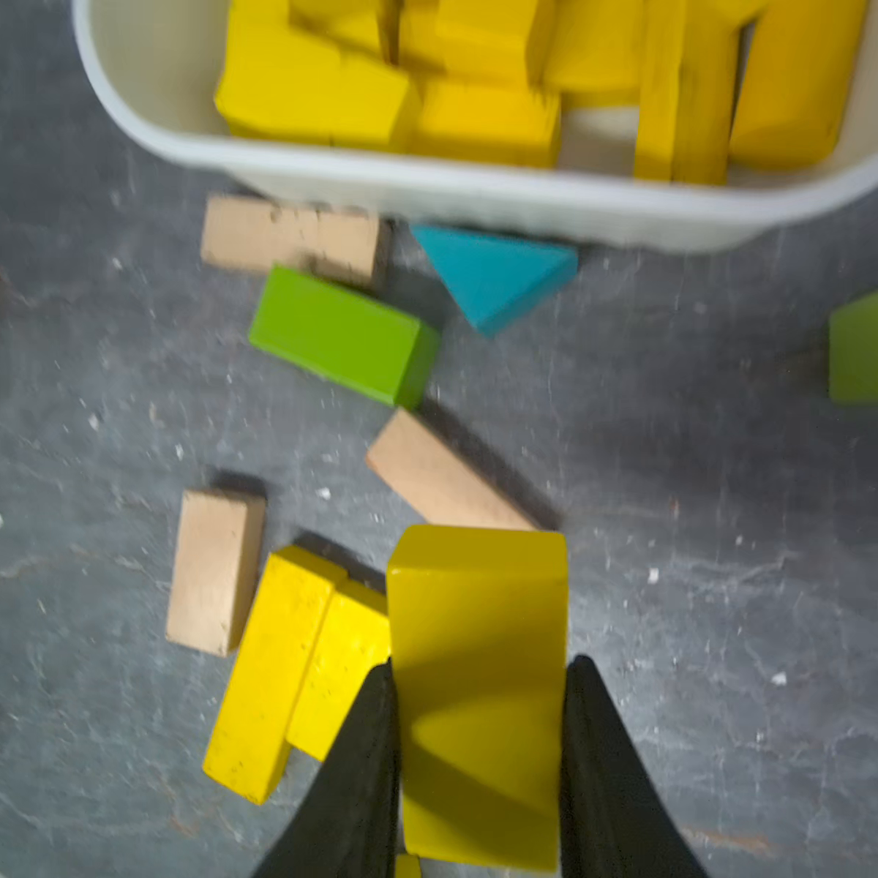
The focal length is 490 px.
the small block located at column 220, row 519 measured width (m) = 0.033
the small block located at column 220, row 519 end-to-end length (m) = 0.061
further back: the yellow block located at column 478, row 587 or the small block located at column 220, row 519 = small block
